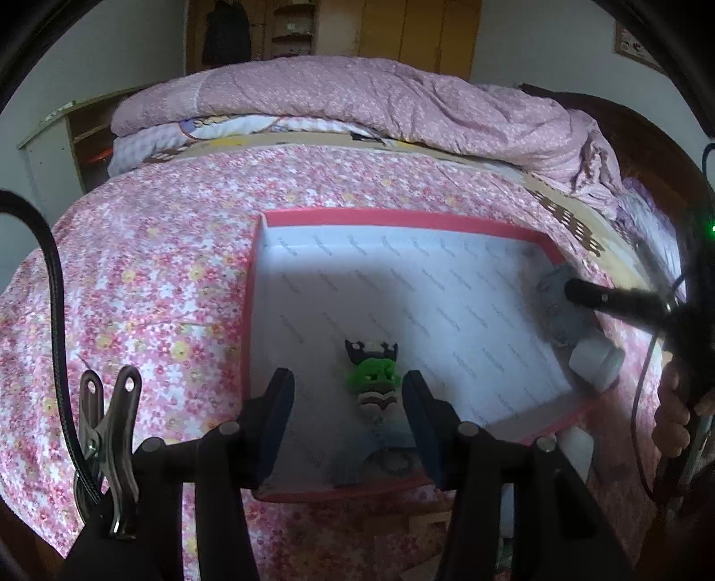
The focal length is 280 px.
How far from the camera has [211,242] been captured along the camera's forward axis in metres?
0.205

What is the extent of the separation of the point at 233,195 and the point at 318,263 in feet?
0.513

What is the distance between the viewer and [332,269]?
7.63 inches

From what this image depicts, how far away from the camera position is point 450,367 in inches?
6.44

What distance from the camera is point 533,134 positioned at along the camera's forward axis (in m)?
0.461

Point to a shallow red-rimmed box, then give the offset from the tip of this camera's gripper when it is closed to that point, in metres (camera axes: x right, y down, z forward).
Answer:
[393,219], offset (0.036, -0.100, 0.071)

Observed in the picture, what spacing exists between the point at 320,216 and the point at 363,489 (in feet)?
0.561

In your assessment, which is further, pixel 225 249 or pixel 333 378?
pixel 225 249

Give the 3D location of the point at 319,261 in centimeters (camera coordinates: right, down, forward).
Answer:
(-2.0, -3.2, 19.7)

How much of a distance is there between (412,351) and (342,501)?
0.098 metres

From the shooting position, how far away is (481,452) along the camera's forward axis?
6.2 cm

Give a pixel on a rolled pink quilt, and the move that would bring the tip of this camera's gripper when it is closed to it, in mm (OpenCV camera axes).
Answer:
(358, 98), offset (27, -526, 387)

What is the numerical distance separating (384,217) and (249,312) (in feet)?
0.399

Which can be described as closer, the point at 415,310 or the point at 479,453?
the point at 479,453

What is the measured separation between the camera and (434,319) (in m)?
0.182

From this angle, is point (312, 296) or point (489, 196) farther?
point (489, 196)

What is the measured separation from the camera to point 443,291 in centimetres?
19.8

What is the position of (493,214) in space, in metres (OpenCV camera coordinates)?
(0.184, -0.113, 0.295)

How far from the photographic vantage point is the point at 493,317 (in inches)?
7.55
